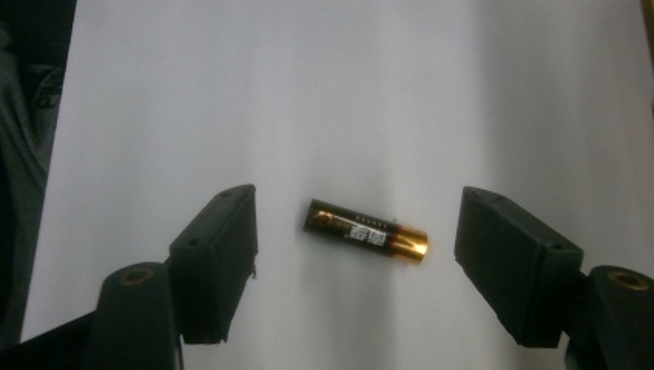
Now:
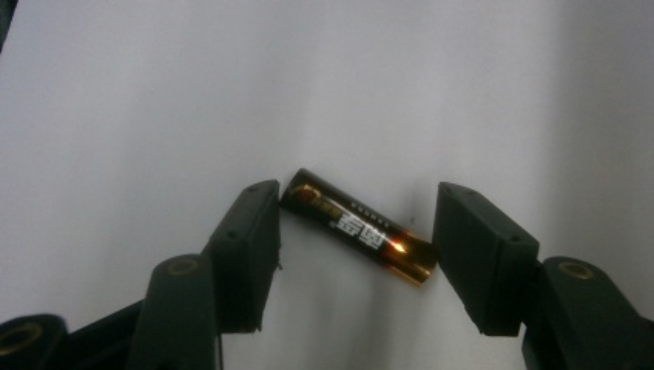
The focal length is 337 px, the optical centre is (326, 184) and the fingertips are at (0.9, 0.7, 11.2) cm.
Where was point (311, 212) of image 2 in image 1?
[329, 231]
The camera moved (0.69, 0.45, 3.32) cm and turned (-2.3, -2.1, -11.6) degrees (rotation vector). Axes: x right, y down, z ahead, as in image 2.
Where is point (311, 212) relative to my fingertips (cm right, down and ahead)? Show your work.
In image 1: (329, 231)
Lens distortion: small
Corrected for the turn = (329, 231) rotated by (2.3, 2.1, 11.6) degrees = (333, 218)
Parallax in x = 333 - 311 = 22 px
Pixels from centre = 333 - 326 = 7 px
Depth = (focal length * move right - pixels from centre * move ahead) / parallax = (337 * 0.69 - 7 * 3.32) / 22 = (232.53 - 23.24) / 22 = 209.29 / 22 = 9.5 cm
Right of the camera = (x - centre x) * depth / focal length = (311 - 326) * 9.5 / 337 = -0.4 cm
Down from the camera = (y - centre y) * depth / focal length = (212 - 184) * 9.5 / 337 = 0.8 cm
Offset = (right, down, depth) - fingertips = (-0.4, 0.8, 9.5) - (0.9, 0.7, 11.2) = (-1.3, 0.1, -1.7) cm
Would closing now pinch that exact spot? yes
